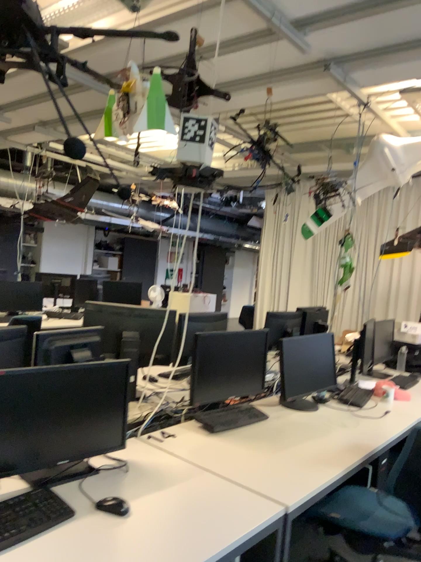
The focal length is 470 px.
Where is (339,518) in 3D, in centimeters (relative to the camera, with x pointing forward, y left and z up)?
(216, -59, -110)

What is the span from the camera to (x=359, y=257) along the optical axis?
470 centimetres

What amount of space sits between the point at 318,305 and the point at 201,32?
263 cm

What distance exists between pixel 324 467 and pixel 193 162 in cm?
140

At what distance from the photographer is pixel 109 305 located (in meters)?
2.90

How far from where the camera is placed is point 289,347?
9.20 feet

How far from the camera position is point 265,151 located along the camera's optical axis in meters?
2.39

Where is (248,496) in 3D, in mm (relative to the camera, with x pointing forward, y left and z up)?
(1671, -130, -774)

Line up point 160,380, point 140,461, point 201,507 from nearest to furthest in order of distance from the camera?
point 201,507
point 140,461
point 160,380

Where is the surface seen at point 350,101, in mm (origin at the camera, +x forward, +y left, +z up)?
(3240, -967, 1235)

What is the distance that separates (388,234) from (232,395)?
8.07ft

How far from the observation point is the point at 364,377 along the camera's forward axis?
372 centimetres

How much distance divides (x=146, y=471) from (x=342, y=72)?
2572mm

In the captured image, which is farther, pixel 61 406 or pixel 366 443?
pixel 366 443

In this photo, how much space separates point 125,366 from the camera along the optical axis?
1.96 meters

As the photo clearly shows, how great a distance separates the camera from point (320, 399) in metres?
3.00

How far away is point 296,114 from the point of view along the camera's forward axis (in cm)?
449

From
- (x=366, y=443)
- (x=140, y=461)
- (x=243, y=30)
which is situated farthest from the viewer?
(x=243, y=30)

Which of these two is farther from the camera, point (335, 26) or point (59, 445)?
point (335, 26)

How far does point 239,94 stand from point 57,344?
2307 millimetres

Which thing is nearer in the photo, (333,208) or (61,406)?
(61,406)

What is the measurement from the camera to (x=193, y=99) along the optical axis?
1.92m

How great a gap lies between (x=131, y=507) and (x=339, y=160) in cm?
251
